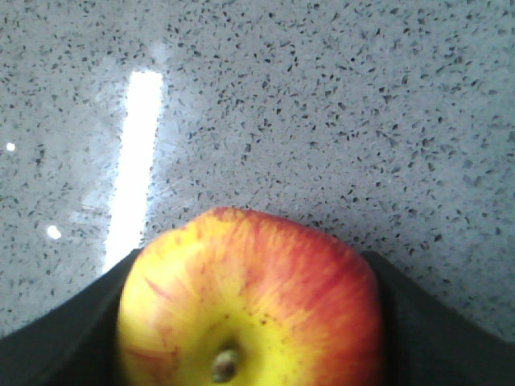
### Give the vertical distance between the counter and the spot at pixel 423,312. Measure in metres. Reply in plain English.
The spot at pixel 423,312 is 0.065 m above the counter.

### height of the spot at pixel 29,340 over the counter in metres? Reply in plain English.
Measured up from the counter, the spot at pixel 29,340 is at 0.083 m.

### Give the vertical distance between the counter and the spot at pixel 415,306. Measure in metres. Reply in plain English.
Measured up from the counter, the spot at pixel 415,306 is at 0.063 m.

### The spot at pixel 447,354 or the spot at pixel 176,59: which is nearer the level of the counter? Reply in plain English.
Of the spot at pixel 447,354 and the spot at pixel 176,59, the spot at pixel 176,59 is lower.

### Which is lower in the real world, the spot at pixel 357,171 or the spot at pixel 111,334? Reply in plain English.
The one that's lower is the spot at pixel 357,171.

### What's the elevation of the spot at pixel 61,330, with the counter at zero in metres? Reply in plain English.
Measured up from the counter, the spot at pixel 61,330 is at 0.079 m.

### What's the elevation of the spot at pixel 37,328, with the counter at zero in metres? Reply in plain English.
The spot at pixel 37,328 is 0.078 m above the counter.

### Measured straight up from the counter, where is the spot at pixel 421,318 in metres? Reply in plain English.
The spot at pixel 421,318 is 0.067 m above the counter.

